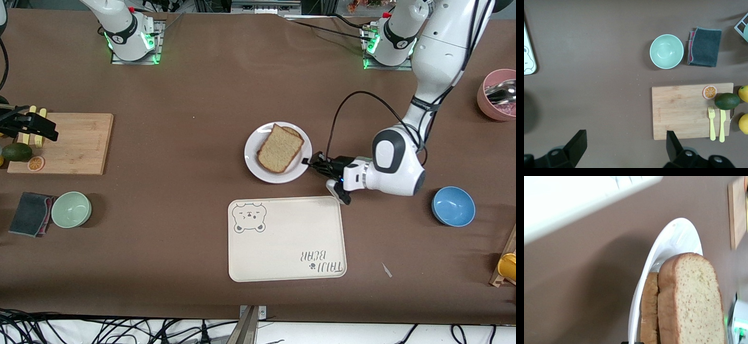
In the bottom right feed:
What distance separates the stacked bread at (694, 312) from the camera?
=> 188mm
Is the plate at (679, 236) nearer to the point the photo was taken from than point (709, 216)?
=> yes
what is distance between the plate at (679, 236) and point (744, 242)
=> 932mm
